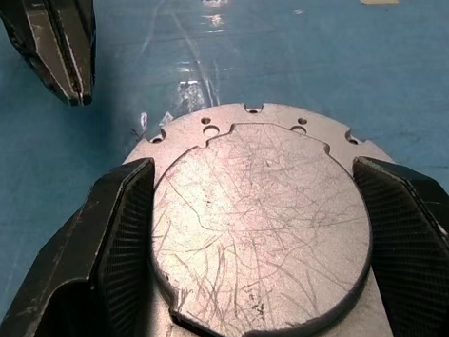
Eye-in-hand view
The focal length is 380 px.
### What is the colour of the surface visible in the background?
Blue, with a teal tint

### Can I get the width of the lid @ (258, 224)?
about 0.051 m

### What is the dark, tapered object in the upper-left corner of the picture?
It appears to be one of the gripper's fingers.

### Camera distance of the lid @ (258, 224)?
about 0.087 m

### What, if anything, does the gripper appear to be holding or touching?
The gripper's fingers are positioned around a scratched, round metal piece, although firm contact cannot be confirmed.

